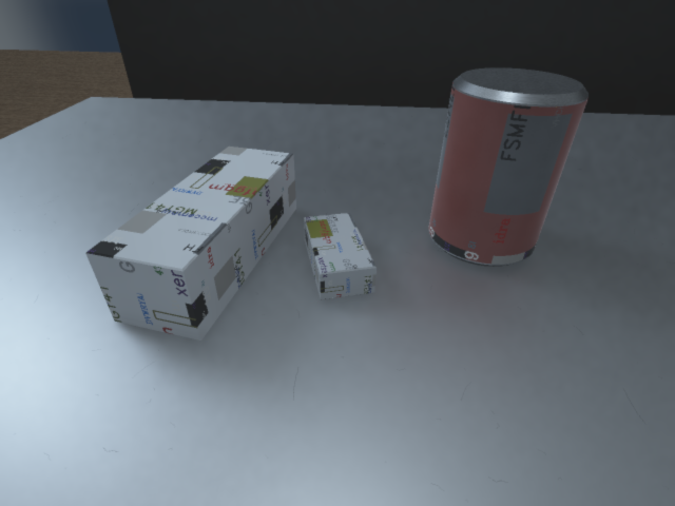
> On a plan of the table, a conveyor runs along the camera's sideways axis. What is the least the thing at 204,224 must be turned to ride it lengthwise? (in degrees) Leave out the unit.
75
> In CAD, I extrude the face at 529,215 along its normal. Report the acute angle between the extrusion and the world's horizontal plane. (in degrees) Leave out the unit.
0
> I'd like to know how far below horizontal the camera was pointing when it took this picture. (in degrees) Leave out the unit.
35
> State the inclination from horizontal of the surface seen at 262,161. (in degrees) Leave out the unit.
0
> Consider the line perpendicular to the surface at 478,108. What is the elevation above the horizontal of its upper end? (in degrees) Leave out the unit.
0
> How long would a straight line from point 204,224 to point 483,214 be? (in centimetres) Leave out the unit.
16
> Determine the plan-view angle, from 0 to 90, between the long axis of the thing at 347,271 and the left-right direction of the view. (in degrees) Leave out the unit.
78
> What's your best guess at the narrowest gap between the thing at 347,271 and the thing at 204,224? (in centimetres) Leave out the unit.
2
